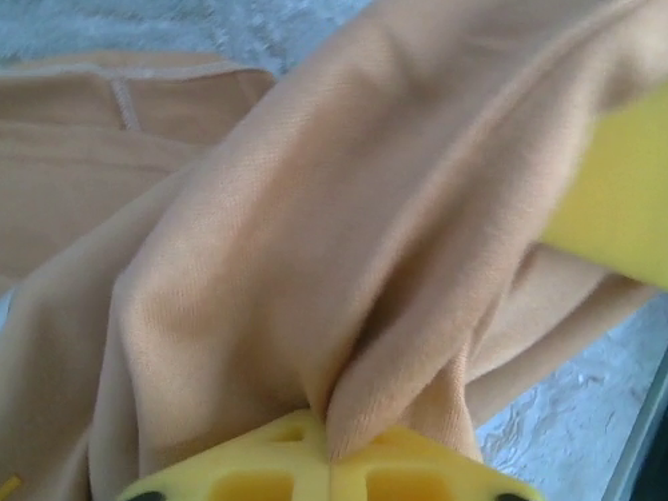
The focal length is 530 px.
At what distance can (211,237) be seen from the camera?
0.074 metres

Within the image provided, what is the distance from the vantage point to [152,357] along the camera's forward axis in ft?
0.252

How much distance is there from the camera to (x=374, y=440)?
77mm

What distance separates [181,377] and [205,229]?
0.95 inches

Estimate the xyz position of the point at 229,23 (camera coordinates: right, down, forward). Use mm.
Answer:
(-65, -141, 321)

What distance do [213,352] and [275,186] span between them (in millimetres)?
28

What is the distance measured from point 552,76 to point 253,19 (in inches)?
11.90

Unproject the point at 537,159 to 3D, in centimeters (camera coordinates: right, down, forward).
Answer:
(2.6, -1.2, 6.8)

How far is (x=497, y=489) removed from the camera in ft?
0.212

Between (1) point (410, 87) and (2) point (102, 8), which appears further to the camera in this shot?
(2) point (102, 8)

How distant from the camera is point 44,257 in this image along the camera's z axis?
0.228 metres

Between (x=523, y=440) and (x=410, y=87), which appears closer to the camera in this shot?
(x=410, y=87)

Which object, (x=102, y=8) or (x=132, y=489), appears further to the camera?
(x=102, y=8)

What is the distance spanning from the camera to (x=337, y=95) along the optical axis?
73 millimetres

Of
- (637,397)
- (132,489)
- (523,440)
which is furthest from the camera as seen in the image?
(637,397)

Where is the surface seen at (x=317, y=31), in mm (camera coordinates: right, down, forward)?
(-12, -149, 354)

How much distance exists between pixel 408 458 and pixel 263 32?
0.313 meters

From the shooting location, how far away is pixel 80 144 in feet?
0.821

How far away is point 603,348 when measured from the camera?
0.380 metres

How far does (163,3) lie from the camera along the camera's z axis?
0.304 meters

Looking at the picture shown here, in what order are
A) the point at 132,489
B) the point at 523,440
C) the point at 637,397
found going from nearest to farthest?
the point at 132,489, the point at 523,440, the point at 637,397

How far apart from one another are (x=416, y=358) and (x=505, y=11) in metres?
0.049
